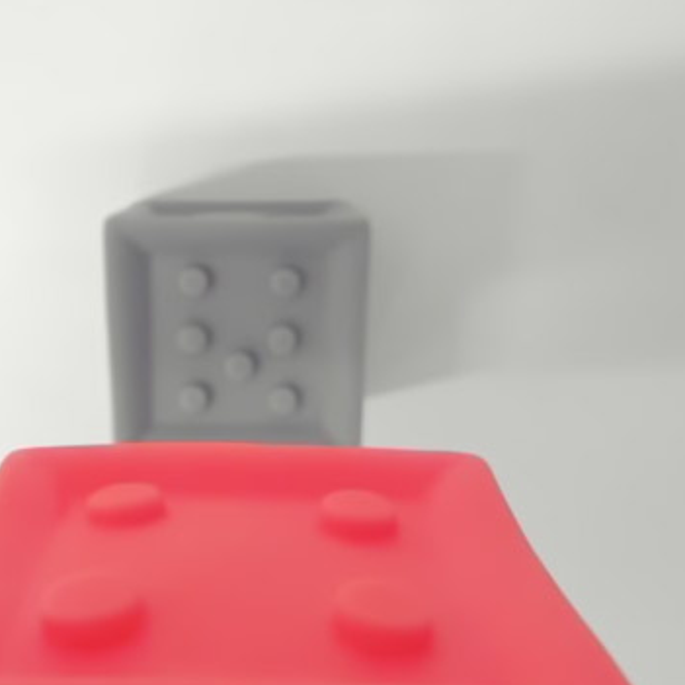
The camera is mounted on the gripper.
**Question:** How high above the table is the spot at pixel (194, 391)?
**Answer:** 52mm

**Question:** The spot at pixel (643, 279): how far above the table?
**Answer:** 0mm

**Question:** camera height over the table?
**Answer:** 260mm

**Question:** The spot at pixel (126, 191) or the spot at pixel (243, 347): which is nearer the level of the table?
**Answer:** The spot at pixel (126, 191)

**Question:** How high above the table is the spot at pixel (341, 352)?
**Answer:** 51mm

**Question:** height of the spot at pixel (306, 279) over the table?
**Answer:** 51mm

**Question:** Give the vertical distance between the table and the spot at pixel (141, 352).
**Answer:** 53mm

